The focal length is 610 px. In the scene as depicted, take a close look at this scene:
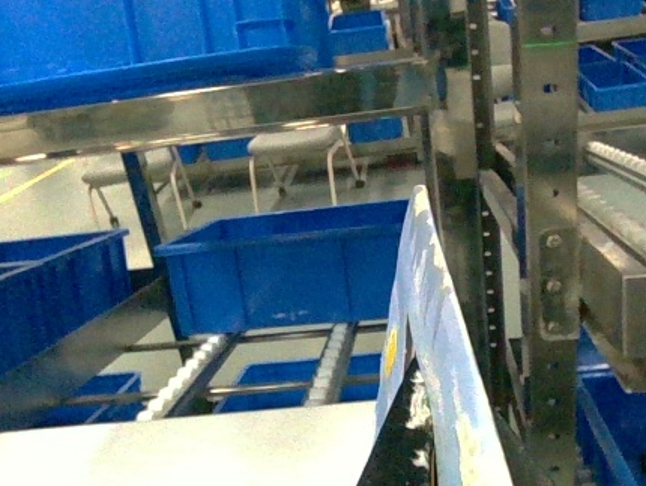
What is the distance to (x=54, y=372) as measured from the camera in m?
1.009

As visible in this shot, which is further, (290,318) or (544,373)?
(290,318)

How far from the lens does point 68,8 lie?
52.7 centimetres

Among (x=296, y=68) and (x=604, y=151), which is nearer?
(x=296, y=68)

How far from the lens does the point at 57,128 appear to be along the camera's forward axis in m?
0.546

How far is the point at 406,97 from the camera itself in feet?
1.692

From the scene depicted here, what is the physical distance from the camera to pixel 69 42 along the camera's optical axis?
533mm

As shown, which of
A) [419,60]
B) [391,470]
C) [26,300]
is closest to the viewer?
[391,470]

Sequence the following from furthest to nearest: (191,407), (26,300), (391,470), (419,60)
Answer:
(26,300) → (191,407) → (419,60) → (391,470)

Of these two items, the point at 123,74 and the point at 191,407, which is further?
the point at 191,407

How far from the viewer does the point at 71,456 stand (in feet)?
2.138

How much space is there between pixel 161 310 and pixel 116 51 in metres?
0.946

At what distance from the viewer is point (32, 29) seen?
1.755ft

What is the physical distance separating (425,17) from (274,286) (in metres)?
0.659

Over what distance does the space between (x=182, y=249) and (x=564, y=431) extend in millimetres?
691

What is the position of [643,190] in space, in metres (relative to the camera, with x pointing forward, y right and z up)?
(0.961, 0.530, 0.088)

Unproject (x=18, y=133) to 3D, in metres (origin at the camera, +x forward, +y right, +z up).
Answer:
(0.552, -0.264, 0.096)

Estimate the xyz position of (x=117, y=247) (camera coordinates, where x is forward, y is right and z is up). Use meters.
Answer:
(1.420, -0.462, -0.010)

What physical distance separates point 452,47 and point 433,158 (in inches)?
3.97

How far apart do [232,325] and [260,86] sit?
26.87 inches

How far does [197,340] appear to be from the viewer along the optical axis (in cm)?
122.2

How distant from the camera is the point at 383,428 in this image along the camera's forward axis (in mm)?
77
